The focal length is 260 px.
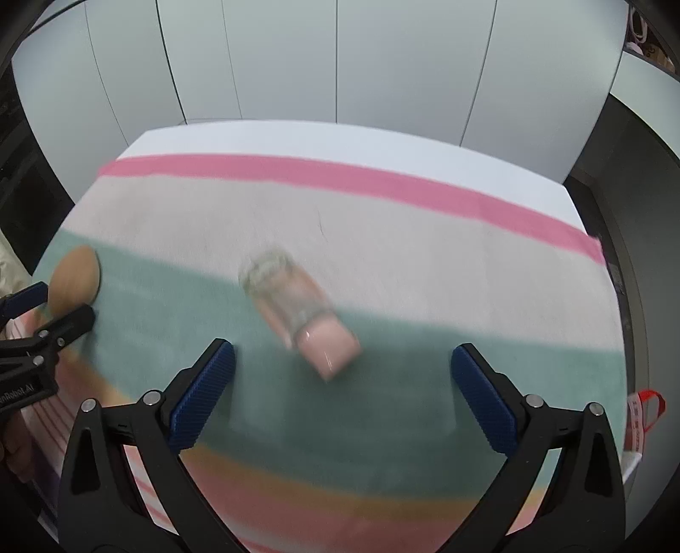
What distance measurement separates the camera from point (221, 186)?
0.562 feet

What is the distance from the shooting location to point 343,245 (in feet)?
0.468

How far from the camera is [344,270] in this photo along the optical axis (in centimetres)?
13.4

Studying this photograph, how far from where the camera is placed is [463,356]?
9.6cm

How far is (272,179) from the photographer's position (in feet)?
0.571

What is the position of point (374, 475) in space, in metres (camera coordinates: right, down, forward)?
(0.014, 0.085, 0.082)

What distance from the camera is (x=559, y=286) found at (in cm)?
12.9

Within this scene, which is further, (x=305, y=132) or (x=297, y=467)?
(x=305, y=132)

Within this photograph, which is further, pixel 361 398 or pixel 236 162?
pixel 236 162

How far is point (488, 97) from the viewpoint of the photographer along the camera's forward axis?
0.593 meters

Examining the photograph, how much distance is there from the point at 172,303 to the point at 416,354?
12.9cm

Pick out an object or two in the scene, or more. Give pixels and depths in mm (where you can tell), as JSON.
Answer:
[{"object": "pink cap", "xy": [328, 346], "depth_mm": 92}, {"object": "white table", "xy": [340, 136], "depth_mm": 207}, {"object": "red tag", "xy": [641, 415]}]

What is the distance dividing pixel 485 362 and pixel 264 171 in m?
0.182

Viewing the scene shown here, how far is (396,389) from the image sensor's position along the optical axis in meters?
0.103

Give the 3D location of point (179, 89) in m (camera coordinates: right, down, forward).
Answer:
(-0.821, -0.910, 0.913)

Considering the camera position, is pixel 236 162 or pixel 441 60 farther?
pixel 441 60

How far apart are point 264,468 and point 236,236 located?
0.124 m

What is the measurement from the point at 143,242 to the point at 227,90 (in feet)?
3.694
